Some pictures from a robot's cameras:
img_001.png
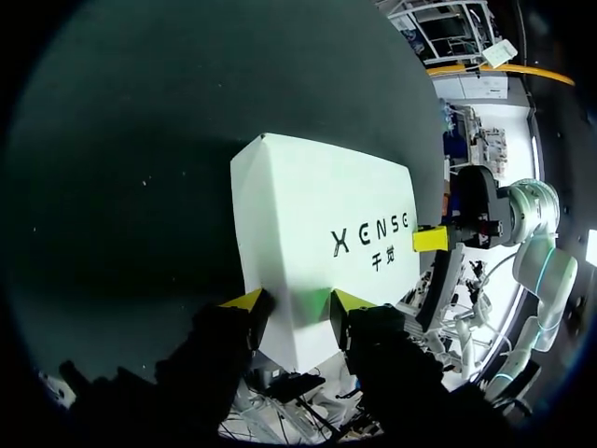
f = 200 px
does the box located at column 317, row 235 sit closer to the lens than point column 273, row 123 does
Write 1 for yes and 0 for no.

1

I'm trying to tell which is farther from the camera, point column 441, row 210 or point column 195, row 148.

Point column 441, row 210

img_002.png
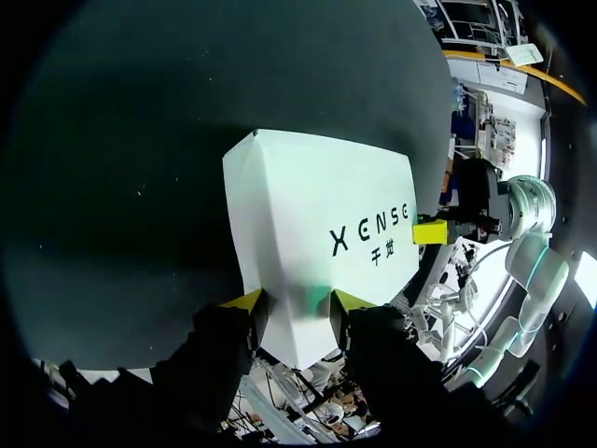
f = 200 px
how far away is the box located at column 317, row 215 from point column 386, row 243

Roughly 8.2 cm

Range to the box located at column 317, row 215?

Roughly 10.2 cm

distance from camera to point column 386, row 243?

Roughly 15.0 cm

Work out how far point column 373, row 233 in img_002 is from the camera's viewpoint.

Roughly 13.6 cm

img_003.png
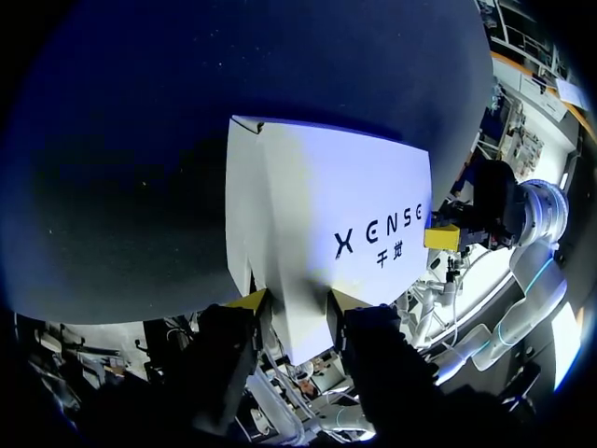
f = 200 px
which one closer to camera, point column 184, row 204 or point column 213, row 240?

Point column 184, row 204

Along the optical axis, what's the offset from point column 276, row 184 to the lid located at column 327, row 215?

Roughly 2.4 cm

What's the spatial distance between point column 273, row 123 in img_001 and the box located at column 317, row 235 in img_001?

Roughly 9.6 cm

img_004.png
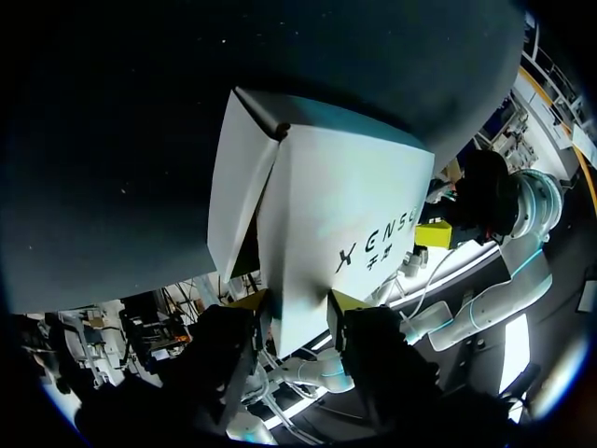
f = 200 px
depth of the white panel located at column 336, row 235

Roughly 9.2 cm

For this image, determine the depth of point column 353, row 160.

Roughly 7.8 cm

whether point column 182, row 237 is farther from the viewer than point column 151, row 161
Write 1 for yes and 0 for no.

1

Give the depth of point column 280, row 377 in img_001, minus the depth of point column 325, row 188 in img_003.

67.1 cm

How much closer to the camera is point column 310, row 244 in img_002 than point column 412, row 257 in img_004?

122.4 cm

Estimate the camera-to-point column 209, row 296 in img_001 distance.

Roughly 12.6 cm

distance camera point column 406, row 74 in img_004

Roughly 9.9 cm

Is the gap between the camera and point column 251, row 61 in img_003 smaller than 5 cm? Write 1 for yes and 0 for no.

0

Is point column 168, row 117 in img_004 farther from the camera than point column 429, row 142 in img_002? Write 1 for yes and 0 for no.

0

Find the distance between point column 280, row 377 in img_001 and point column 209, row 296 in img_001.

Roughly 100.7 cm

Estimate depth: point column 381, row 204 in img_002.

Roughly 14.4 cm

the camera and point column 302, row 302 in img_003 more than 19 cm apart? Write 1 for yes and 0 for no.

0

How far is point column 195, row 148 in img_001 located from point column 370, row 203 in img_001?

Roughly 12.8 cm

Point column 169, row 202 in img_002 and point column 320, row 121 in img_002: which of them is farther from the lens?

Point column 320, row 121 in img_002

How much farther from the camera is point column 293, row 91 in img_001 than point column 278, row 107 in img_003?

3.1 cm

